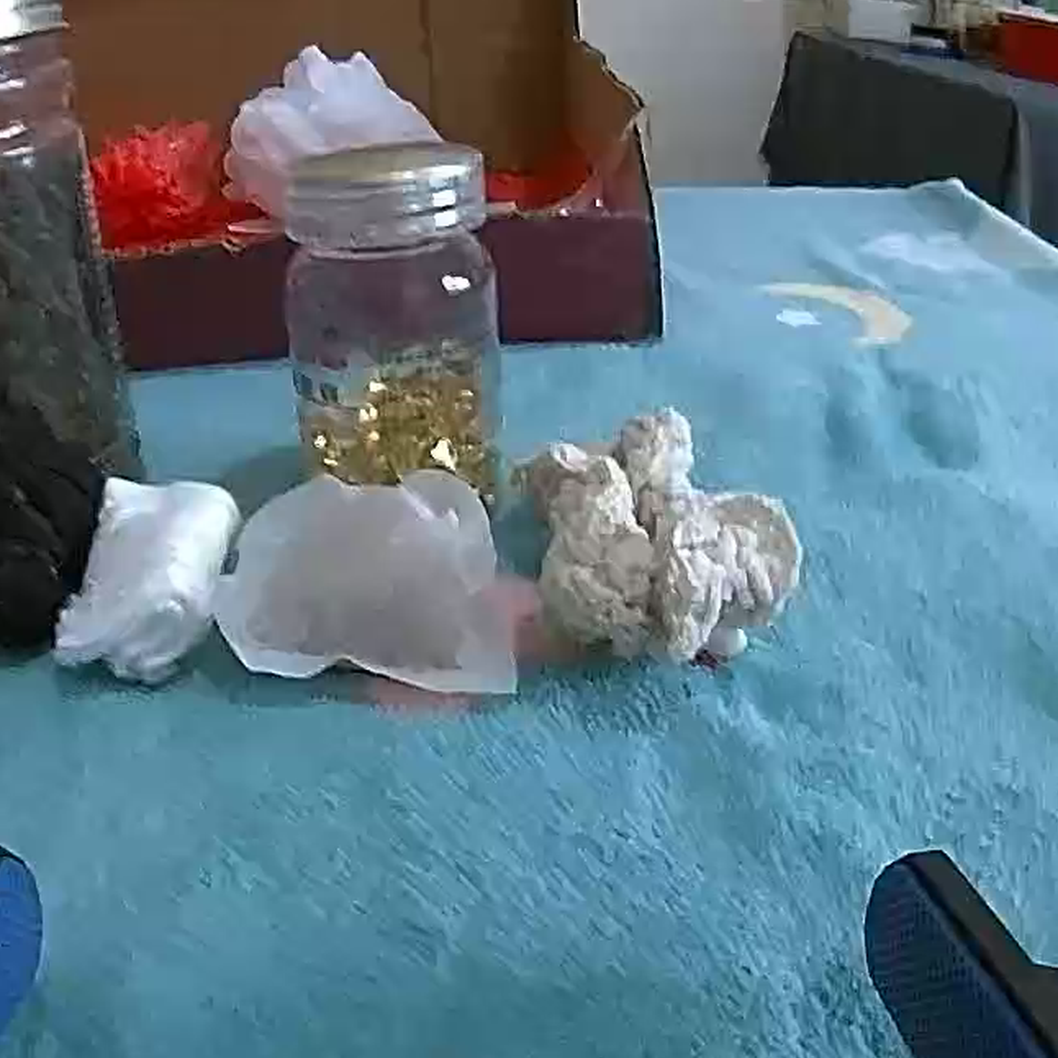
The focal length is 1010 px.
Would a block dropped immediately to the image-right of the white pouch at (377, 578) crowd the space between the white pouch and the white fluffy wad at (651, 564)?
[A] yes [B] no

A

From the camera's view, would pushing the white fluffy wad on its left side make it slide toward the white pouch?
[A] yes [B] no

B

